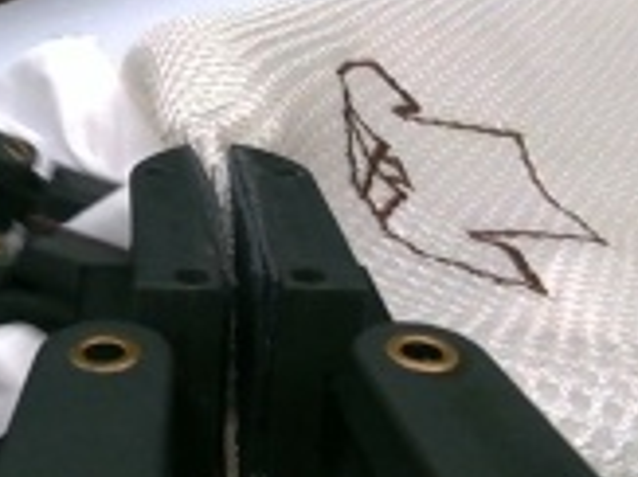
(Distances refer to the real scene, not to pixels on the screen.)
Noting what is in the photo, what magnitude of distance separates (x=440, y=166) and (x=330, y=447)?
133mm

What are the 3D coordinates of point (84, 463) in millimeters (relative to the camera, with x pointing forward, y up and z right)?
(58, -16, -16)

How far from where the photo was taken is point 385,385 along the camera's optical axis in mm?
70

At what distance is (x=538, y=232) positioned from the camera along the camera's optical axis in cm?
22.1

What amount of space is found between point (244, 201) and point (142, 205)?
0.039 ft

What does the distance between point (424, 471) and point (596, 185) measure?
180 millimetres

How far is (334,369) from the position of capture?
8.1 centimetres

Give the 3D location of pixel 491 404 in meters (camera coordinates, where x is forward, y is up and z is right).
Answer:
(0.069, -0.012, 0.012)

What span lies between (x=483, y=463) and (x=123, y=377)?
0.090 ft

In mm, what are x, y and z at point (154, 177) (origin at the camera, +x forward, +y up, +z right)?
(107, 8, -21)

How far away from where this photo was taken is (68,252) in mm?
149

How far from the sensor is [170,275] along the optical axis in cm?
8.2

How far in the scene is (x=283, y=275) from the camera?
80mm

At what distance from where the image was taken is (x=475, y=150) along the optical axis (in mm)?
213

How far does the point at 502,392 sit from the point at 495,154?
0.497ft

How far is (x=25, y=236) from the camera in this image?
0.147 m

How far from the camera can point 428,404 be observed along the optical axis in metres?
0.068
